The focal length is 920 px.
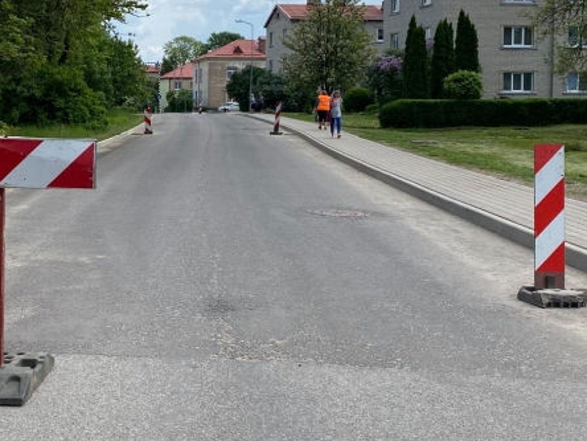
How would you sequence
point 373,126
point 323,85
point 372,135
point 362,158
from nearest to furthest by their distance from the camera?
point 362,158
point 372,135
point 373,126
point 323,85

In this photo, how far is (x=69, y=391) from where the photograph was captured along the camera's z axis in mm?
4971

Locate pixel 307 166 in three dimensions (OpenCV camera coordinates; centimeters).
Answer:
(30, -128, 2174)

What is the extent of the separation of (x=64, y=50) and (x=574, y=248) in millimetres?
21740

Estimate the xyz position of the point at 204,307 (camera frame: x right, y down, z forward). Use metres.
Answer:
(-0.68, 0.66, 7.04)

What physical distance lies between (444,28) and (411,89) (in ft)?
10.9

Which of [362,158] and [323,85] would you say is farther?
[323,85]

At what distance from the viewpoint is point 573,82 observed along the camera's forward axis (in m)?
57.5

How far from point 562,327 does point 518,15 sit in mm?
52696

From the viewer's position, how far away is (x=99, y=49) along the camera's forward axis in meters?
35.9

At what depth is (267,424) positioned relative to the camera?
4628 mm

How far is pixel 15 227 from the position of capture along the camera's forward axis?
11133mm

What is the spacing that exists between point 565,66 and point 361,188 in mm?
21816

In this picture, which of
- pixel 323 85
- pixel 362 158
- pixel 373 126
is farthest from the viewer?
pixel 323 85

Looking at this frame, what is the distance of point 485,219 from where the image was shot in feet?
40.7

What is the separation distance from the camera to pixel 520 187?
1611 centimetres

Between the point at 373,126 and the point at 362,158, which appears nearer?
the point at 362,158

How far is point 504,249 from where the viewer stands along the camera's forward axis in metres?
10.7

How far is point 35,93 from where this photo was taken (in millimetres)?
29737

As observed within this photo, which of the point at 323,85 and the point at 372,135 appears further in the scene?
the point at 323,85

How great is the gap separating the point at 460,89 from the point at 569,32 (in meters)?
5.38

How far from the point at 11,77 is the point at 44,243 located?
53.6 feet

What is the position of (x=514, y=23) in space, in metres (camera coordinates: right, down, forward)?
(13.12, -11.89, 56.97)
